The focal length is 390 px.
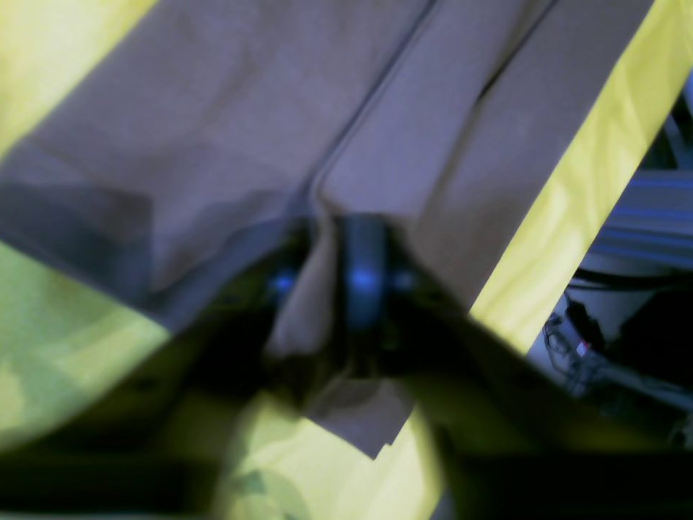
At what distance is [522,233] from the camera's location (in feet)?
0.73

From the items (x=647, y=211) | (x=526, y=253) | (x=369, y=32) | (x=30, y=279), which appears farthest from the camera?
(x=647, y=211)

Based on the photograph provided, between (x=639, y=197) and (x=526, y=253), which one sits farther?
(x=639, y=197)

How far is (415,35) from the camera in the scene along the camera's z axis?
0.16 metres

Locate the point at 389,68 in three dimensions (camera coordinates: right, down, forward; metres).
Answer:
(0.017, -0.074, 0.153)

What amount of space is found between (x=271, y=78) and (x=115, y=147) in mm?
54

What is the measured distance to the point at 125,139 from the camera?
107 mm

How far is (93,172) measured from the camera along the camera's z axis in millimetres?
104

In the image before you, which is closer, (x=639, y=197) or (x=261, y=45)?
(x=261, y=45)

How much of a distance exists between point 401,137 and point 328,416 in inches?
4.59

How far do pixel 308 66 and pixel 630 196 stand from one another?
32.0cm

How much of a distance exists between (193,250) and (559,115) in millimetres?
202

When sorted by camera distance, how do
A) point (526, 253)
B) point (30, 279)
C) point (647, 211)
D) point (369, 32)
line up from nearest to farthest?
point (30, 279) → point (369, 32) → point (526, 253) → point (647, 211)

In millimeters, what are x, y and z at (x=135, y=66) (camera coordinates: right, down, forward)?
(-57, -53, 105)

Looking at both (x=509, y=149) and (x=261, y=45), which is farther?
(x=509, y=149)

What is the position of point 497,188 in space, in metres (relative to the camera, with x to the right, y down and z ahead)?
(0.076, -0.036, 0.202)

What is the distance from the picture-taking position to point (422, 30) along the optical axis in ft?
0.52

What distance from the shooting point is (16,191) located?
0.10 meters

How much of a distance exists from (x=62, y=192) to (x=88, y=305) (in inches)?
1.24

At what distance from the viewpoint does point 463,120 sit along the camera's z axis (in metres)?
0.18

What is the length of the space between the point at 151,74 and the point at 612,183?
0.928 feet

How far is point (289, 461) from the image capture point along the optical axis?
6.05 inches

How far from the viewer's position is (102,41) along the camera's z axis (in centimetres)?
10.0
